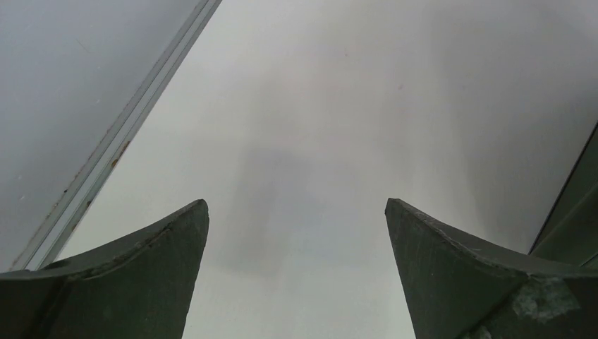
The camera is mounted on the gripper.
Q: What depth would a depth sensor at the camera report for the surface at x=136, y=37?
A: 0.352 m
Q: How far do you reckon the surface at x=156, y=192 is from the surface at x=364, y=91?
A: 0.219 m
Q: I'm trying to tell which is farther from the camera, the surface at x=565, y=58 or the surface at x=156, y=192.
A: the surface at x=565, y=58
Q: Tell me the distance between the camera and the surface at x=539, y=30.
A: 0.354 m
